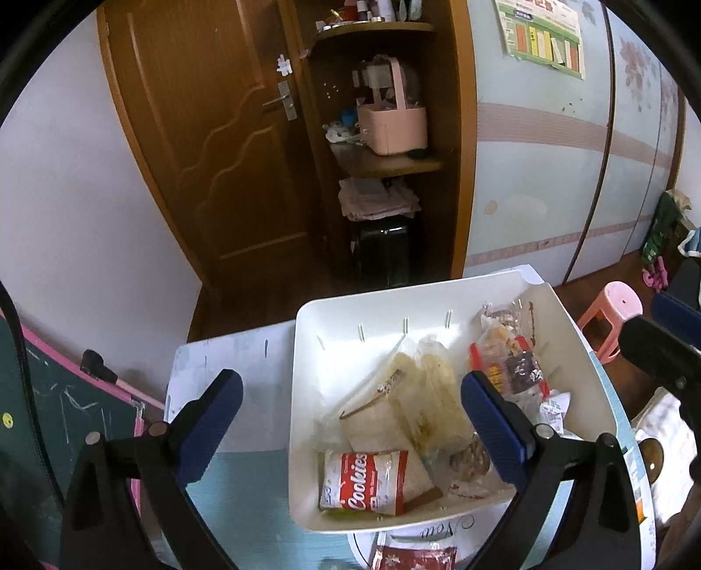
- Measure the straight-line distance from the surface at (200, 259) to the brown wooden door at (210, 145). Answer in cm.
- approx 68.4 cm
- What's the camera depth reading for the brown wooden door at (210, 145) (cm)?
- The brown wooden door at (210, 145) sits about 98.8 cm away.
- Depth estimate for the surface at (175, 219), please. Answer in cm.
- About 120.1 cm from the camera.
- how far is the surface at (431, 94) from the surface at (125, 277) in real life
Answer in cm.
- About 127.9 cm, straight-line.
